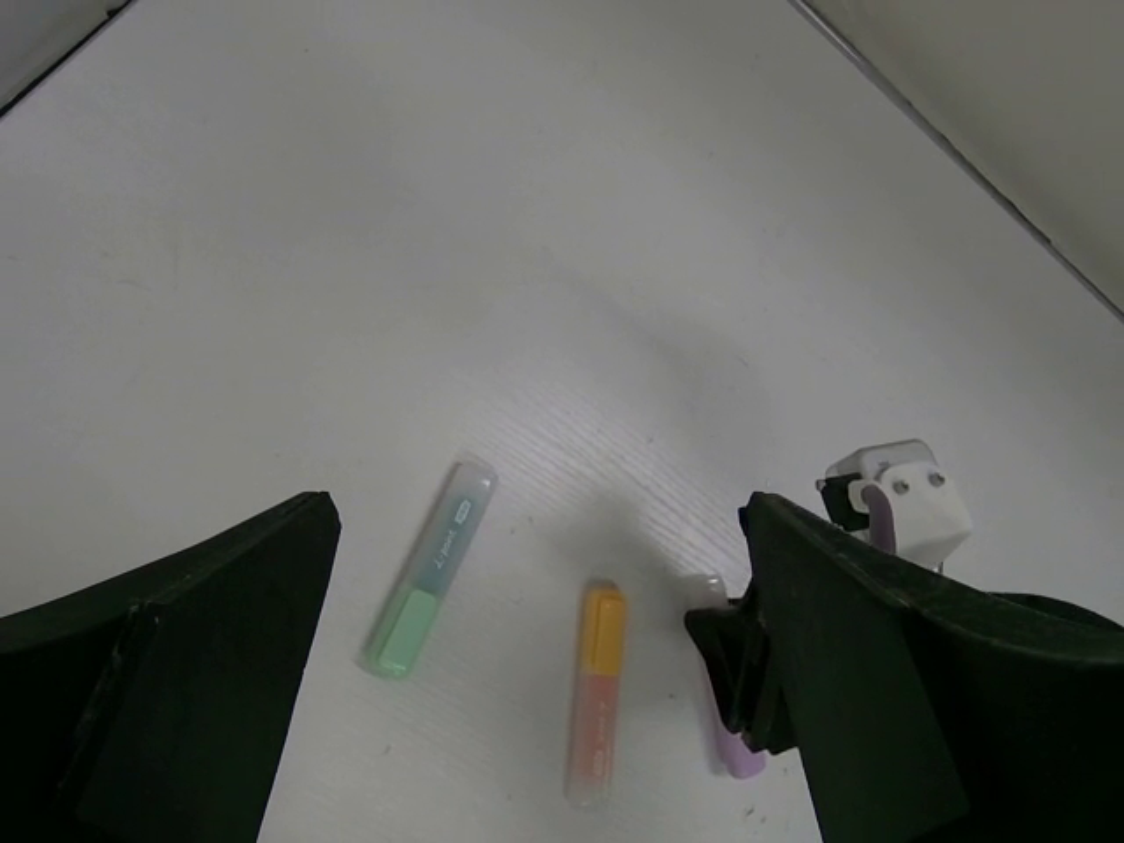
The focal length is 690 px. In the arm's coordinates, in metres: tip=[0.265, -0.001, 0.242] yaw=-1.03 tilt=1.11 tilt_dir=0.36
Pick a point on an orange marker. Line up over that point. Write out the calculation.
Orange marker: at (603, 613)
Where the gripper would land: (406, 542)
Gap right in the picture ~ 0.108 m
Gap up in the picture ~ -0.040 m
Picture right, in the arm's axes = (cos(yaw), sin(yaw)) = (cos(-1.03), sin(-1.03)) = (0.515, -0.857)
Picture up, in the arm's axes = (-sin(yaw), cos(yaw)) = (0.857, 0.515)
Move = gap right * picture right + gap up * picture up = 0.108 * (0.515, -0.857) + (-0.040) * (0.857, 0.515) = (0.021, -0.113) m
New position = tip + move = (0.265, -0.001) + (0.021, -0.113) = (0.286, -0.114) m
Length of the move = sqrt(0.021**2 + (-0.113)**2) = 0.115 m
Lined up before moving (within 0.02 m)? 0.115 >= 0.02, so no
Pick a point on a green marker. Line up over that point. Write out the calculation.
Green marker: at (396, 641)
Where the gripper would land: (406, 542)
Gap right in the picture ~ -0.005 m
Gap up in the picture ~ -0.051 m
Picture right, in the arm's axes = (cos(yaw), sin(yaw)) = (cos(-1.03), sin(-1.03)) = (0.515, -0.857)
Picture up, in the arm's axes = (-sin(yaw), cos(yaw)) = (0.857, 0.515)
Move = gap right * picture right + gap up * picture up = -0.005 * (0.515, -0.857) + (-0.051) * (0.857, 0.515) = (-0.046, -0.022) m
New position = tip + move = (0.265, -0.001) + (-0.046, -0.022) = (0.219, -0.023) m
Length of the move = sqrt((-0.046)**2 + (-0.022)**2) = 0.051 m
Lined up before moving (within 0.02 m)? 0.051 >= 0.02, so no
